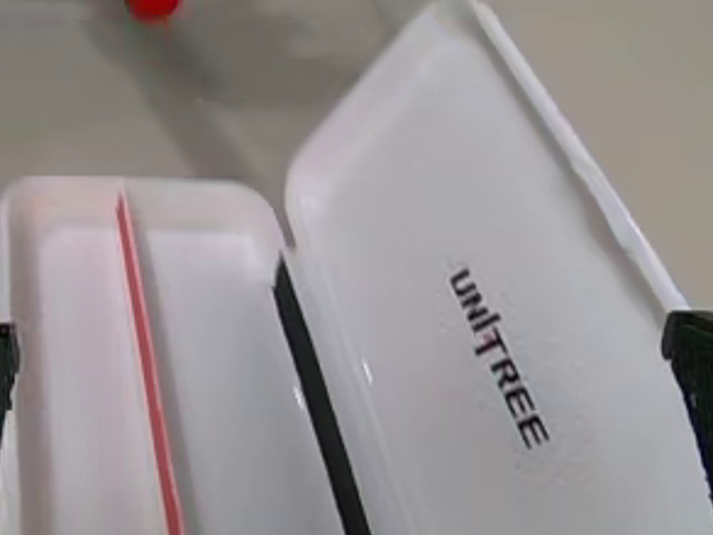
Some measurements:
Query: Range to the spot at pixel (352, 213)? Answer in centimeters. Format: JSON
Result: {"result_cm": 28.1}
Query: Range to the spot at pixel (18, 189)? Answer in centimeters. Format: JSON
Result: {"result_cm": 29.4}
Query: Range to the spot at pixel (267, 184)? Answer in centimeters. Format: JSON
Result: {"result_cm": 35.0}
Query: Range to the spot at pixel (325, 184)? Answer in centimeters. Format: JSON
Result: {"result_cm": 29.4}
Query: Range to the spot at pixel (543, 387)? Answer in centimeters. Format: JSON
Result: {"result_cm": 21.2}
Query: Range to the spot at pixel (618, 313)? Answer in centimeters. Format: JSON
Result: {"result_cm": 20.1}
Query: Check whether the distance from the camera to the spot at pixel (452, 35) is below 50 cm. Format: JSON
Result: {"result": true}
